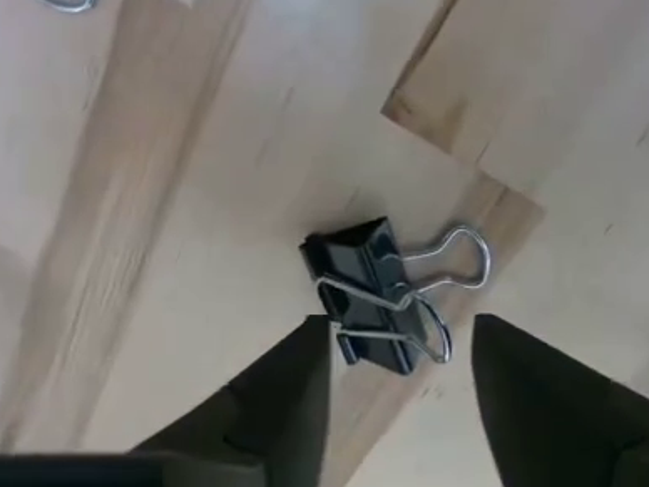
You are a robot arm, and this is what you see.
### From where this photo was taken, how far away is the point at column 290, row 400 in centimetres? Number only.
7.0

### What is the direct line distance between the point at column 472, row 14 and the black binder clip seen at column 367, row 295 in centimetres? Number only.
6.7

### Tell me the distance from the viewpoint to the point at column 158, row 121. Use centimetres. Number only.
12.9

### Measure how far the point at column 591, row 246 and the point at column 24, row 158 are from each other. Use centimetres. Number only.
14.0

